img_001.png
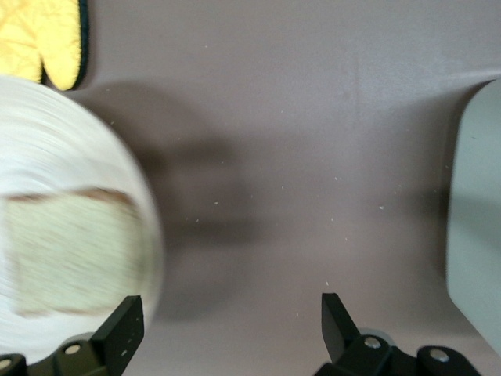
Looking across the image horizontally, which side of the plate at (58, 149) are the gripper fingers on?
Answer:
right
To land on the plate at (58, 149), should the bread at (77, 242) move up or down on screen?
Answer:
up
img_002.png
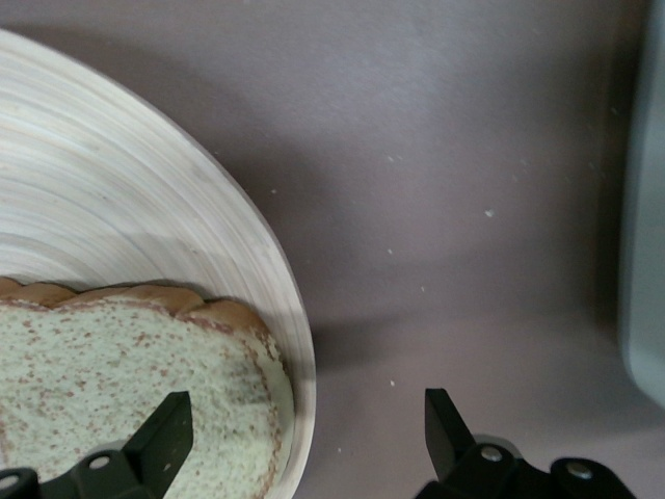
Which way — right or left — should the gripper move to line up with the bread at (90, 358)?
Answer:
left
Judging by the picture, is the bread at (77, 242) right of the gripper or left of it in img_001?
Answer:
left
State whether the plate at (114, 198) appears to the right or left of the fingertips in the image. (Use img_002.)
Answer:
left
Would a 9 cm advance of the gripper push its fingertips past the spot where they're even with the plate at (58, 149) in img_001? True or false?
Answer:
False.
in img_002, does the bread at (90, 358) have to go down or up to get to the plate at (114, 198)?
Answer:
up
